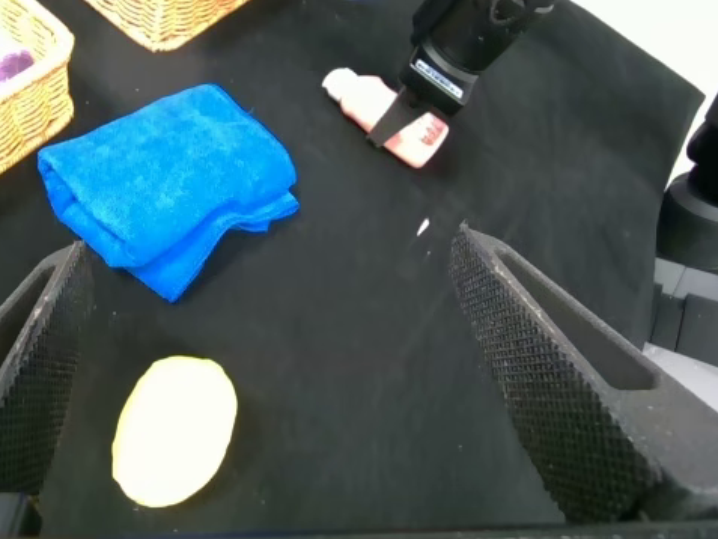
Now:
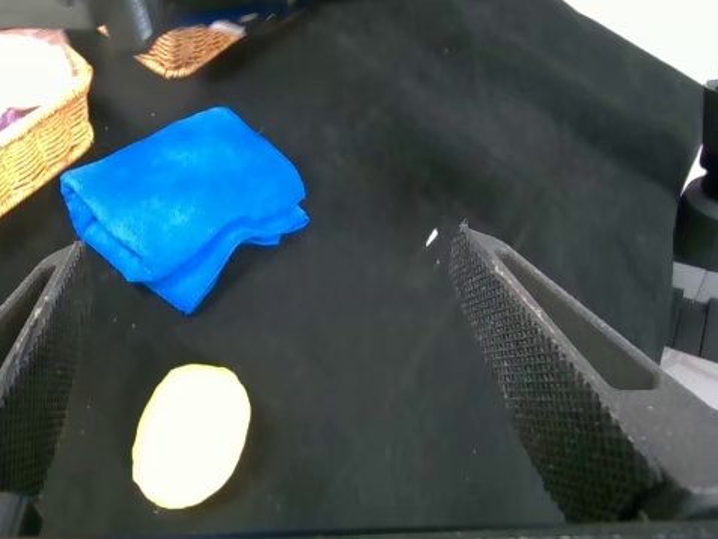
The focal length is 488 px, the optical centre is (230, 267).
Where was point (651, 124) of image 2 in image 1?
[638, 118]
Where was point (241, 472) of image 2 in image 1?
[226, 468]
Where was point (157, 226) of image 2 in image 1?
[141, 209]
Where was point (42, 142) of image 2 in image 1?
[18, 114]
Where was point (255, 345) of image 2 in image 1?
[241, 336]
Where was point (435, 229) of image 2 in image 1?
[427, 219]
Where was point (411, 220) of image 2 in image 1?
[402, 209]
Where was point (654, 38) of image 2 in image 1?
[643, 32]
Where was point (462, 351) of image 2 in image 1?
[451, 344]
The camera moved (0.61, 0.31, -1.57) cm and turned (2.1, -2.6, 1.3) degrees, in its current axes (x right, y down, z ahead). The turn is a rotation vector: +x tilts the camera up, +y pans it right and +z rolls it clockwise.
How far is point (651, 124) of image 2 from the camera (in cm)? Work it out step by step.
Same point in image 1: (638, 118)
Lens distortion: small
With the camera's turn undone = (638, 118) rotated by (-2.1, 2.6, -1.3) degrees = (669, 122)
Shift in x = 669 - 651 = 18 px
Pixels from centre = 669 - 230 = 439 px
Depth = (focal length * move right - pixels from centre * move ahead) / shift = (488 * 0.61 - 439 * (-1.57)) / 18 = (297.68 - (-689.23)) / 18 = 986.91 / 18 = 54.8 cm
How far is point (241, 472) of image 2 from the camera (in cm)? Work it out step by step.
Same point in image 1: (226, 468)
Lens distortion: small
With the camera's turn undone = (226, 468) rotated by (-2.1, 2.6, -1.3) degrees = (253, 489)
Shift in y = 489 - 472 = 17 px
Pixels from centre = 489 - 267 = 222 px
Depth = (focal length * move down - pixels from centre * move ahead) / shift = (488 * 0.31 - 222 * (-1.57)) / 17 = (151.28 - (-348.54)) / 17 = 499.82 / 17 = 29.4 cm
